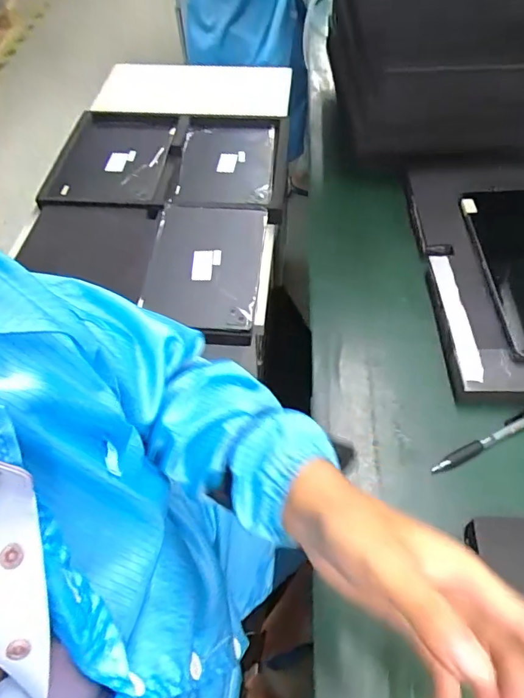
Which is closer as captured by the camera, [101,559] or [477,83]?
[101,559]

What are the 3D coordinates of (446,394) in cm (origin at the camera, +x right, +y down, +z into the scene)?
(18.4, 4.6, 48.0)

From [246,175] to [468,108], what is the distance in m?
0.42

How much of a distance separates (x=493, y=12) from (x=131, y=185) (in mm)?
591

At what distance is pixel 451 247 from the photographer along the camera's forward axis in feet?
1.84

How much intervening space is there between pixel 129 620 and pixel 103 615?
0.04 meters

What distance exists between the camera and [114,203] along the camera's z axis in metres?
0.81

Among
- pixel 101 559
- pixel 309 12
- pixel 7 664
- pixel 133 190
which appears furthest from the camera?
pixel 309 12

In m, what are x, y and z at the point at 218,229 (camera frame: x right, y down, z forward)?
(-0.069, -0.190, 0.763)

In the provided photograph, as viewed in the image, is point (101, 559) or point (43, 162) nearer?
point (101, 559)

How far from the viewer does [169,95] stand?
1182mm

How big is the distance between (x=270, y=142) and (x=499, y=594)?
871 mm

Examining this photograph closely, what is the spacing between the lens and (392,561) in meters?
0.24

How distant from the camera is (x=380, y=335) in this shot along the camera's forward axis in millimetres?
531

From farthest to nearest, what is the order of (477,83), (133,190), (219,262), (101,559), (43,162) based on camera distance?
(43,162) → (133,190) → (219,262) → (477,83) → (101,559)

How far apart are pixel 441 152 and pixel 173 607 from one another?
60.3 centimetres

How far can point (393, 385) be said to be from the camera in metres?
0.49

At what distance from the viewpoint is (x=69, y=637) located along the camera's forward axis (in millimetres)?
264

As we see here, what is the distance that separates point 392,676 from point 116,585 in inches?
9.29

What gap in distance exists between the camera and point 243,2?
1092 mm

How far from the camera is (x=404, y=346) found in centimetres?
51.7

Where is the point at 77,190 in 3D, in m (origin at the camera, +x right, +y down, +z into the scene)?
(-0.326, -0.279, 0.849)

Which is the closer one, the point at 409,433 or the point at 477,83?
the point at 409,433
